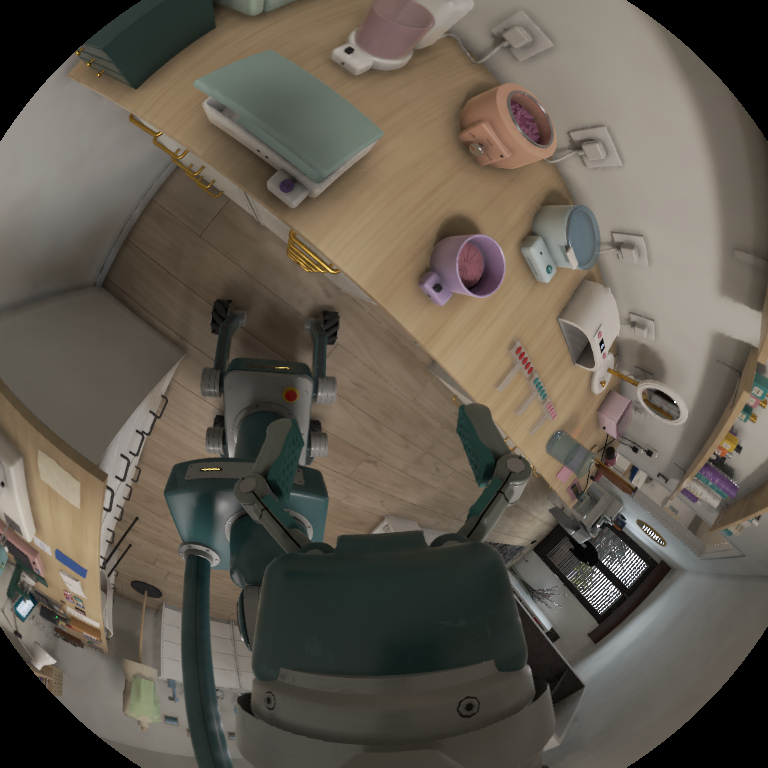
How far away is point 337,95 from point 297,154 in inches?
4.65

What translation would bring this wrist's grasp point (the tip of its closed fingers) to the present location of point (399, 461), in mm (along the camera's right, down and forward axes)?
(96, 452, 1494)

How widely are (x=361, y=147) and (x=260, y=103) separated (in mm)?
124

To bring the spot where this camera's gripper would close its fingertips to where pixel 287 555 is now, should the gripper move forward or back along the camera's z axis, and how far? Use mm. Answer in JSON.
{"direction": "back", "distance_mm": 66}

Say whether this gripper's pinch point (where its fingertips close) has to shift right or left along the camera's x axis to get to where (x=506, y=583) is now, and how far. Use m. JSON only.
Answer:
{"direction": "right", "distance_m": 0.028}

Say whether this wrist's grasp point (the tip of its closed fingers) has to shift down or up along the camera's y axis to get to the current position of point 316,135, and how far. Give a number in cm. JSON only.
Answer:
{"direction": "up", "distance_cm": 26.9}

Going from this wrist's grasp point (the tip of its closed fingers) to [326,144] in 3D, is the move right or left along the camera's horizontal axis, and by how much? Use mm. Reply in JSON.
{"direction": "left", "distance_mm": 56}

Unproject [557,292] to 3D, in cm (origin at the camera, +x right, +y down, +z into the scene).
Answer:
(38.8, -20.5, 50.4)

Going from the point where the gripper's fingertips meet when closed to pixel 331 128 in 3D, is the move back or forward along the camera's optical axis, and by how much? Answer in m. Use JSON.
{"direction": "forward", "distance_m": 0.077}

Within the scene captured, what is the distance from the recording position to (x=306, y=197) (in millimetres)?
288

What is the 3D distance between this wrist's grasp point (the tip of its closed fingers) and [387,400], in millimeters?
1287

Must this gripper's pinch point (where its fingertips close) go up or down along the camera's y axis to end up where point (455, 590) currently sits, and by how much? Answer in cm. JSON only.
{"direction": "down", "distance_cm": 2.3}

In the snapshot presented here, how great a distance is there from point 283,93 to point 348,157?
116 millimetres

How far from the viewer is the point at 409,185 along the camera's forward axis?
0.32m

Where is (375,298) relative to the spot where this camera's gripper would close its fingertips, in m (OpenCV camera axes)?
(-0.010, -0.141, 0.261)

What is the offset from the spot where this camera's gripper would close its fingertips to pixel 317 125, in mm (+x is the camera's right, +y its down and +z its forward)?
(-66, -285, 68)

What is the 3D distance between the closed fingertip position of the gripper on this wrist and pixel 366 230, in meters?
0.31

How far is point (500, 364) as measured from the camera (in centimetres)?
51.9

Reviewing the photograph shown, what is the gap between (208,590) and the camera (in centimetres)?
31.8

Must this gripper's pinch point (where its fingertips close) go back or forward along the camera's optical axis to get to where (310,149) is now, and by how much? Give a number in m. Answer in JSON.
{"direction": "forward", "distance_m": 0.072}
